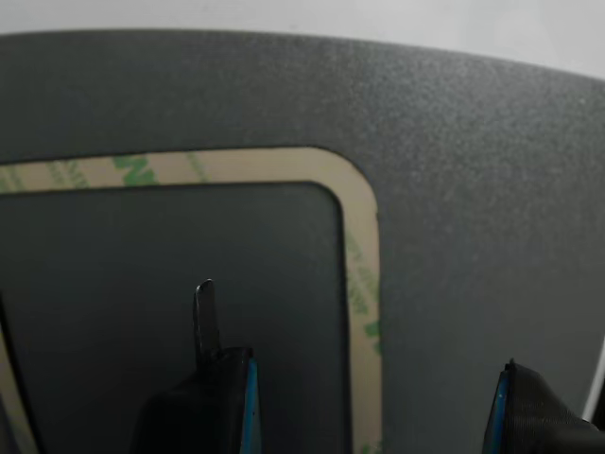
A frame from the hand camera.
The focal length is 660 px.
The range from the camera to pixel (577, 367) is 0.231 meters.
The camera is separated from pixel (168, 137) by 0.213 meters.
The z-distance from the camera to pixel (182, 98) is 0.208 meters.
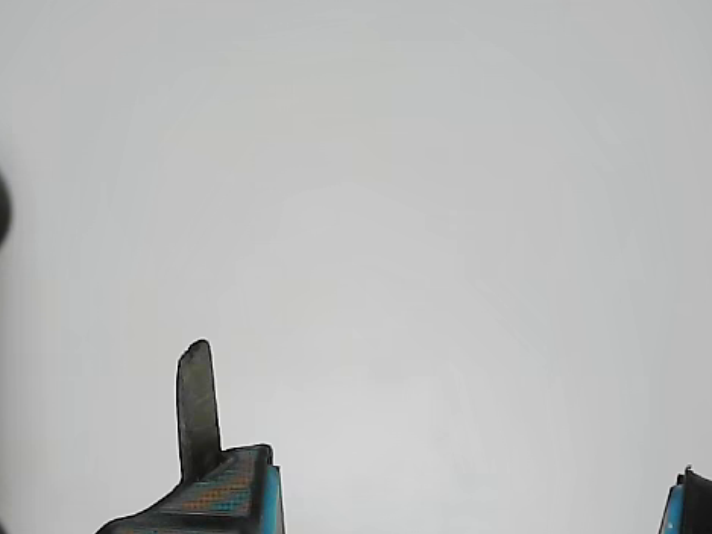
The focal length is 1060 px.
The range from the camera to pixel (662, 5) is 0.351 meters.
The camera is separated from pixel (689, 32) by 0.346 meters.
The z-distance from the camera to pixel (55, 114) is 0.341 meters.
